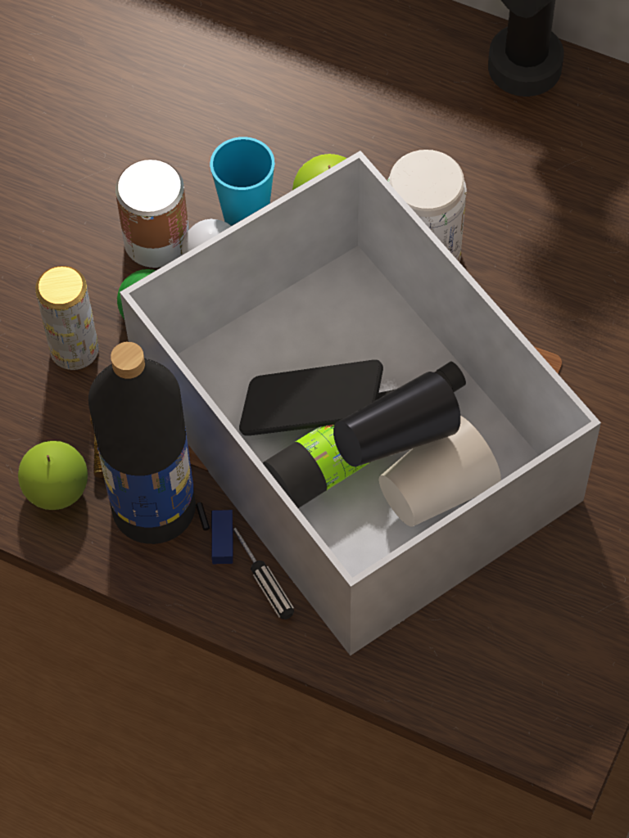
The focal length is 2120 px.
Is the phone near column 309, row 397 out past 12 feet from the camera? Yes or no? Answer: no
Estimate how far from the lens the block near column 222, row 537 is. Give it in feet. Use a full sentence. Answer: The block near column 222, row 537 has a depth from the camera of 7.1 feet.
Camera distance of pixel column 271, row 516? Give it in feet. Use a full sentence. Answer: From where the picture was taken, pixel column 271, row 516 is about 6.9 feet away.
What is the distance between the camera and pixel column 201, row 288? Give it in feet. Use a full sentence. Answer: In camera coordinates, pixel column 201, row 288 has a depth of 7.3 feet.
